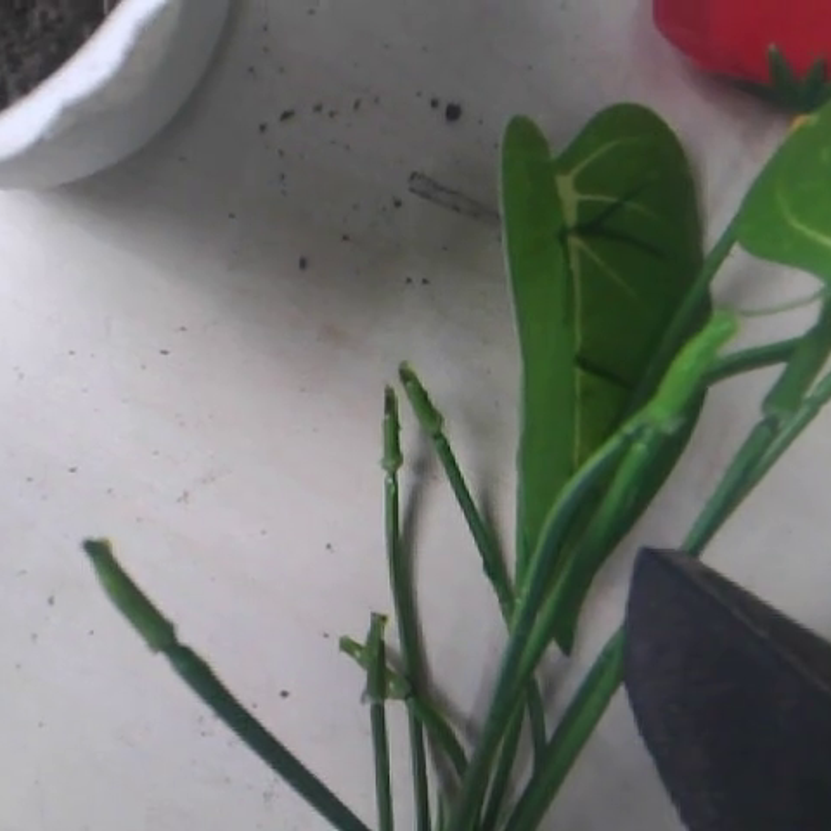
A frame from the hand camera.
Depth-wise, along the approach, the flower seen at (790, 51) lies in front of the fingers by 8.5 centimetres.
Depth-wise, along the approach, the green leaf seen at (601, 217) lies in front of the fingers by 6.5 centimetres.
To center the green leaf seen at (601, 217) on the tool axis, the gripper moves 5.7 centimetres to the right and 4.3 centimetres up.
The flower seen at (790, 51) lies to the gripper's right.
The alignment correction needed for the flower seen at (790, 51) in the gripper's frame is 9.9 centimetres to the right and 7.3 centimetres up.
